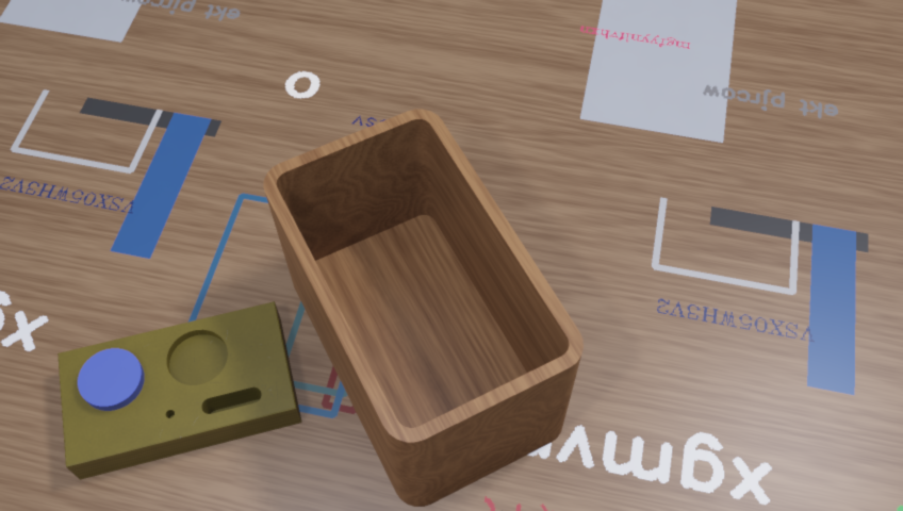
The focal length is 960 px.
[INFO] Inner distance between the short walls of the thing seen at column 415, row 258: 142 millimeters
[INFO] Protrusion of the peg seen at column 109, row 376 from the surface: 6 millimeters
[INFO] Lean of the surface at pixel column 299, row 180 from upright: 0 degrees
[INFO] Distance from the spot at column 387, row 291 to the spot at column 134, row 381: 136 millimeters
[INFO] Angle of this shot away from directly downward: 30 degrees
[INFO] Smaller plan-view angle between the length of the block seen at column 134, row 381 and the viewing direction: 75 degrees
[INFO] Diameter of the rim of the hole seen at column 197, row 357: 31 millimeters
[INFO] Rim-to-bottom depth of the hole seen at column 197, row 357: 6 millimeters
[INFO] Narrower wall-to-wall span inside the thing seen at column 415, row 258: 80 millimeters
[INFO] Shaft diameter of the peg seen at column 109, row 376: 31 millimeters
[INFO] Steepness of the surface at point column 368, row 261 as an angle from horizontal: 0 degrees
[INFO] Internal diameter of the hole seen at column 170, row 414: 4 millimeters
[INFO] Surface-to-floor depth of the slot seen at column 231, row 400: 16 millimeters
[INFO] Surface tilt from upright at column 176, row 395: 90 degrees
